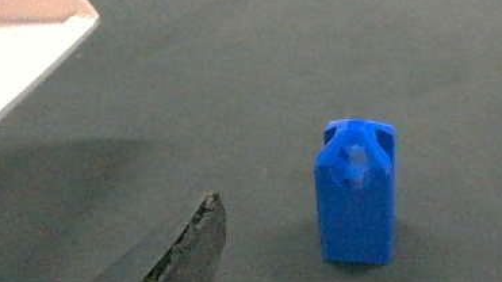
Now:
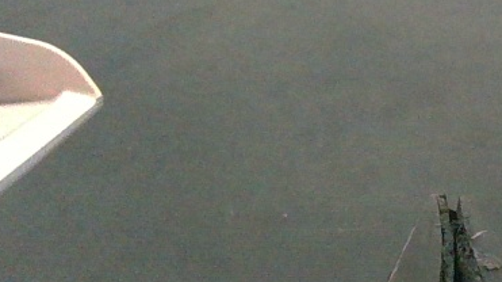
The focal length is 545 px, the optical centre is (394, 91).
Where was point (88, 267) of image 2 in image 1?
[137, 211]
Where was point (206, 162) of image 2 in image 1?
[242, 127]
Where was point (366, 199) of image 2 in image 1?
hidden
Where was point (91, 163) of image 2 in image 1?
[137, 125]
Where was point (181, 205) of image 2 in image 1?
[220, 163]
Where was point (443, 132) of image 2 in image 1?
[462, 109]
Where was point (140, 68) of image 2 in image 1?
[179, 47]
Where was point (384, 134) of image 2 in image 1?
[408, 109]
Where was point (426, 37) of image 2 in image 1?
[448, 28]
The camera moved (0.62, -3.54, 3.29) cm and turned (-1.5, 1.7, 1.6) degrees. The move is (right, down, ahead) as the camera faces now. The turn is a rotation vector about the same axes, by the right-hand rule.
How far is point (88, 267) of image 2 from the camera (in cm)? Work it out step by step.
Same point in image 1: (137, 211)
Lens distortion: small
Corrected for the turn = (137, 211) rotated by (1.5, -1.7, -1.6) degrees = (122, 205)
Disparity in y = 205 - 267 = -62 px
Pixels from centre = 205 - 91 = 114 px
Depth = (focal length * move down - pixels from centre * move ahead) / disparity = (545 * (-3.54) - 114 * 3.29) / (-62) = (-1929.3 - 375.06) / (-62) = -2304.36 / (-62) = 37.2 cm
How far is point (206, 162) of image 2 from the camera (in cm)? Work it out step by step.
Same point in image 1: (242, 127)
Lens distortion: small
Corrected for the turn = (242, 127) rotated by (1.5, -1.7, -1.6) degrees = (226, 117)
Disparity in y = 117 - 162 = -45 px
Pixels from centre = 117 - 91 = 26 px
Depth = (focal length * move down - pixels from centre * move ahead) / disparity = (545 * (-3.54) - 26 * 3.29) / (-45) = (-1929.3 - 85.54) / (-45) = -2014.84 / (-45) = 44.8 cm
